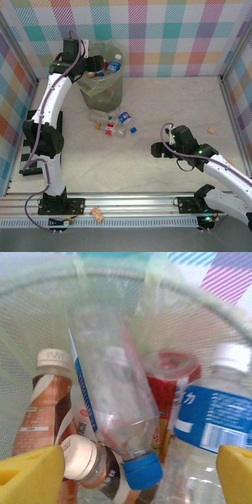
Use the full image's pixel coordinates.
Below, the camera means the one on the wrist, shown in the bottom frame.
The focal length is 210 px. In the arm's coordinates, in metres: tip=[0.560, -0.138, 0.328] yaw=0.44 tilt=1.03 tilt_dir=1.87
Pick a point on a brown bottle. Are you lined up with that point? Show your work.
Brown bottle: pixel (39, 404)
Spot straight below the gripper: (114, 479)
Offset right in the picture ≈ -0.073 m
Offset up in the picture ≈ 0.062 m
Picture right, in the arm's axes = (cos(yaw), sin(yaw)) = (cos(0.44), sin(0.44)) = (0.905, 0.426)
Picture up, in the arm's axes = (-sin(yaw), cos(yaw)) = (-0.426, 0.905)
Move = offset right × picture right + offset up × picture up = -0.073 × (0.905, 0.426) + 0.062 × (-0.426, 0.905) = (-0.092, 0.025) m
Target = tip + move = (0.560, -0.138) + (-0.092, 0.025) = (0.468, -0.113) m
Length of the move = √((-0.092)² + 0.025²) = 0.095 m
Lined up (within 0.02 m)? 0.095 ≥ 0.02, so no
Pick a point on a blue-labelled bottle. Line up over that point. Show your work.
Blue-labelled bottle: pixel (218, 415)
Spot straight below the gripper: (114, 479)
Offset right in the picture ≈ 0.064 m
Offset up in the picture ≈ 0.036 m
Picture right, in the arm's axes = (cos(yaw), sin(yaw)) = (cos(0.44), sin(0.44)) = (0.905, 0.426)
Picture up, in the arm's axes = (-sin(yaw), cos(yaw)) = (-0.426, 0.905)
Move = offset right × picture right + offset up × picture up = 0.064 × (0.905, 0.426) + 0.036 × (-0.426, 0.905) = (0.043, 0.060) m
Target = tip + move = (0.560, -0.138) + (0.043, 0.060) = (0.603, -0.078) m
Length of the move = √(0.043² + 0.060²) = 0.074 m
Already lined up (within 0.02 m)? 0.074 ≥ 0.02, so no
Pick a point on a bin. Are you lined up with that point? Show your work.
Bin: pixel (247, 325)
Spot straight below the gripper: (114, 479)
Offset right in the picture ≈ 0.099 m
Offset up in the picture ≈ 0.115 m
Picture right, in the arm's axes = (cos(yaw), sin(yaw)) = (cos(0.44), sin(0.44)) = (0.905, 0.426)
Picture up, in the arm's axes = (-sin(yaw), cos(yaw)) = (-0.426, 0.905)
Move = offset right × picture right + offset up × picture up = 0.099 × (0.905, 0.426) + 0.115 × (-0.426, 0.905) = (0.041, 0.146) m
Target = tip + move = (0.560, -0.138) + (0.041, 0.146) = (0.601, 0.008) m
Length of the move = √(0.041² + 0.146²) = 0.152 m
Lined up (within 0.02 m)? 0.152 ≥ 0.02, so no
